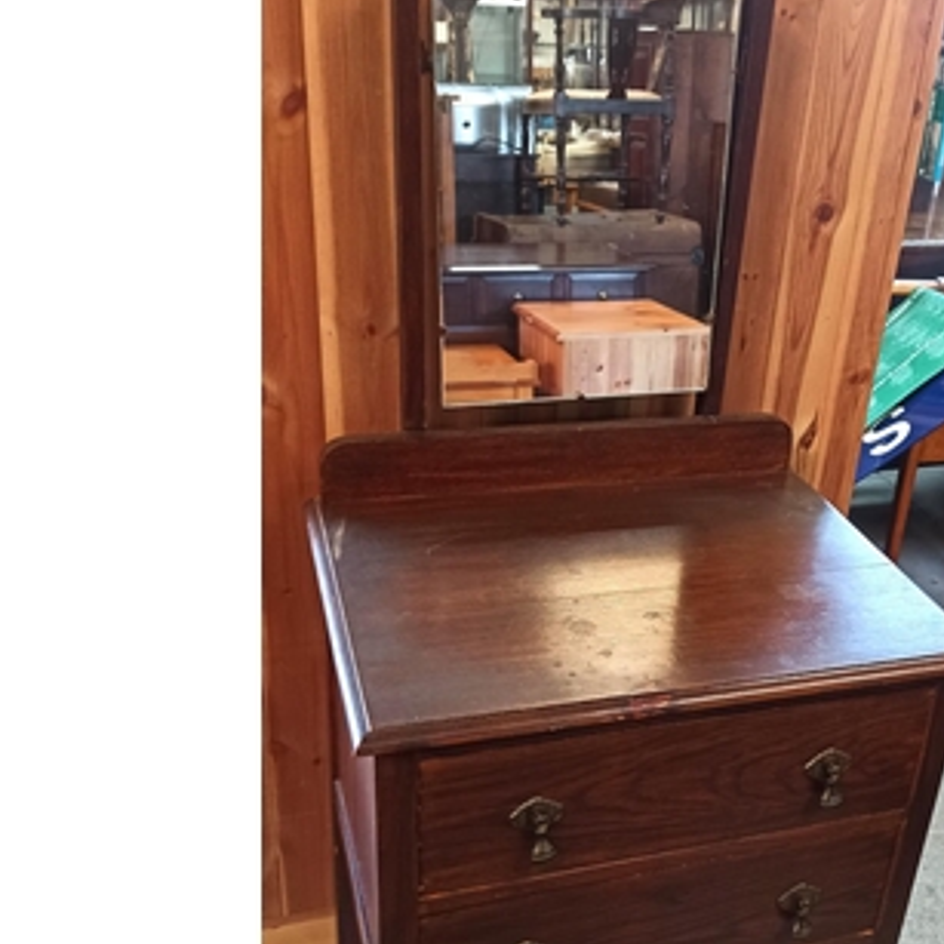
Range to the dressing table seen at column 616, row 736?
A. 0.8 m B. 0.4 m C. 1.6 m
C
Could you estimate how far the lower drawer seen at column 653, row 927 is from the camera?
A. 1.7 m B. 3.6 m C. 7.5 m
A
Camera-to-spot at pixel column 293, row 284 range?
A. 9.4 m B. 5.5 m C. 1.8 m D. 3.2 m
C
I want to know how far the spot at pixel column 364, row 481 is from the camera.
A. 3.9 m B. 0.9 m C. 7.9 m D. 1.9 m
D
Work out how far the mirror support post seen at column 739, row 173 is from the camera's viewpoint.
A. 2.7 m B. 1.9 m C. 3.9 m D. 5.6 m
B
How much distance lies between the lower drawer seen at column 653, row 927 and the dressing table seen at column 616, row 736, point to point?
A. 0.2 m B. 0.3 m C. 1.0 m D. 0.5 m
B
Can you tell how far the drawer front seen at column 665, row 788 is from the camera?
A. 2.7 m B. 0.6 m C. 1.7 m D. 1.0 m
C
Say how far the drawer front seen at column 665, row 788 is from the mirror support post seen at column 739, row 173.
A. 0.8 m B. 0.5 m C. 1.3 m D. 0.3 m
A
